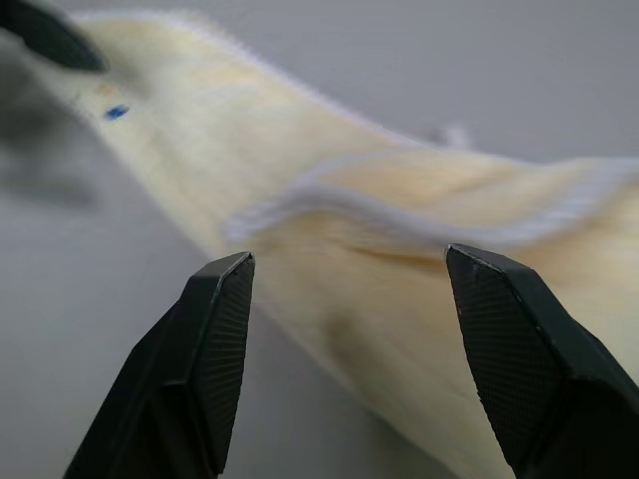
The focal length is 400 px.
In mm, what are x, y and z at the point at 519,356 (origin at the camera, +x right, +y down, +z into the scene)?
(36, 20, 68)

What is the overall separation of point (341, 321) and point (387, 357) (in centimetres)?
2.1

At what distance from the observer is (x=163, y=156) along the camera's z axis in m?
0.207

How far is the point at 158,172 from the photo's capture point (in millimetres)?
202

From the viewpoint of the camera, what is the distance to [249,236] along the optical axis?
0.173 meters

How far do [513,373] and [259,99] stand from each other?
0.204 m

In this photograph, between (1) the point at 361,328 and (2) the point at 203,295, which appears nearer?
(2) the point at 203,295

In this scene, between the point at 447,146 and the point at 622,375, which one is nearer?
the point at 622,375

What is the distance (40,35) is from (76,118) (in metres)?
0.052

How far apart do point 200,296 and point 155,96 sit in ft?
0.655

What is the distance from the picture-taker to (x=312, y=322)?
15.2 centimetres

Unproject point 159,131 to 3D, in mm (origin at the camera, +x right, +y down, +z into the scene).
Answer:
(-86, -60, 215)

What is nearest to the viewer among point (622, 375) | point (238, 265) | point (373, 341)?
point (622, 375)

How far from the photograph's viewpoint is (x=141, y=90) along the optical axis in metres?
0.235

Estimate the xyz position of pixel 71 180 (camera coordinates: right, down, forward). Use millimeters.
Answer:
(-131, -32, 208)

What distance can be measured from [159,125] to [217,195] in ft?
0.215

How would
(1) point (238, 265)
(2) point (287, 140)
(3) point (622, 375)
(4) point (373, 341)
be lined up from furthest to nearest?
(2) point (287, 140) > (4) point (373, 341) > (1) point (238, 265) > (3) point (622, 375)

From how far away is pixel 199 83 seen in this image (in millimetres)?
237

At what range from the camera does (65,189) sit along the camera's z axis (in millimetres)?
205

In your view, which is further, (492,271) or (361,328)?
(361,328)

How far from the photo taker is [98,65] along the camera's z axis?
0.643ft

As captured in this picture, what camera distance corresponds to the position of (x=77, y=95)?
0.766 ft

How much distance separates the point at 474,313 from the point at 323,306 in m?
0.074
